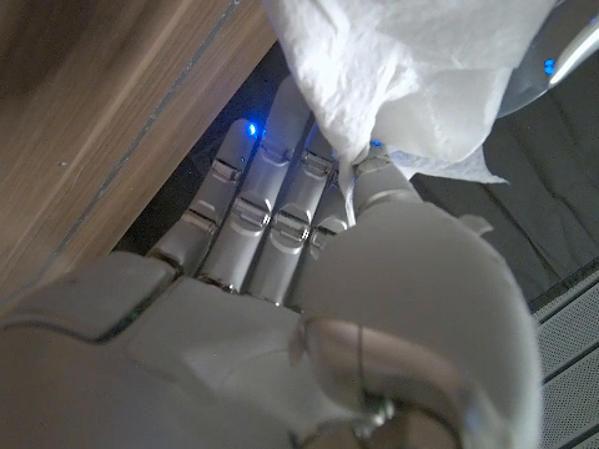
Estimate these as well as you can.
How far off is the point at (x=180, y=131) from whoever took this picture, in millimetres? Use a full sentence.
Looking through the camera, the point at (x=180, y=131) is about 421 millimetres away.
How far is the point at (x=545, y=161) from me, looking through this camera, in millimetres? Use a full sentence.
The scene depth at the point at (x=545, y=161) is 622 millimetres.
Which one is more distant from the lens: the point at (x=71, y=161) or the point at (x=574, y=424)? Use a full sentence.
From the camera's viewpoint, the farther of the point at (x=71, y=161) and the point at (x=574, y=424) is the point at (x=574, y=424).
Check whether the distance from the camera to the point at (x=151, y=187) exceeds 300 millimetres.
yes
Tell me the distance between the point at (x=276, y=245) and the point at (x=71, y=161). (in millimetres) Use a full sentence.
The distance separating the point at (x=276, y=245) and the point at (x=71, y=161) is roughly 232 millimetres.
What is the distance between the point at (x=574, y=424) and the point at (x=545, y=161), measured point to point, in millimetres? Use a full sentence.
The direct distance between the point at (x=574, y=424) and the point at (x=545, y=161) works out to 1372 millimetres.
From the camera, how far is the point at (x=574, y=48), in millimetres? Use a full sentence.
The camera sees the point at (x=574, y=48) at a depth of 95 millimetres.
